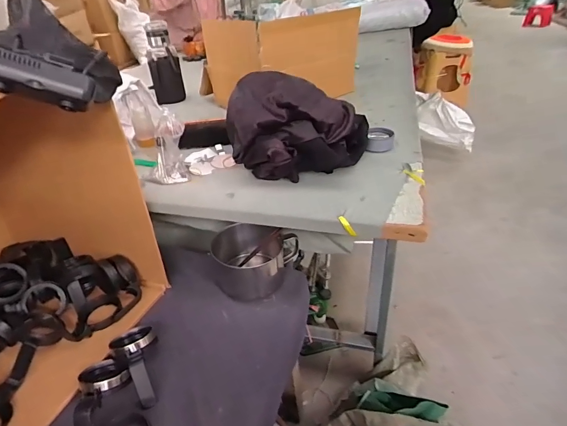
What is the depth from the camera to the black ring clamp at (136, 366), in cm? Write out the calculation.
Edge pixels: (115, 337), (154, 405)
True size across the view ≈ 12.4 cm
Apparent size = √((154 − 115)² + (405 − 337)²) = 78 px
Focal length ≈ 360 px
Depth = focal length × true size / apparent size = 360 × 12.4 / 78 = 57.2 cm
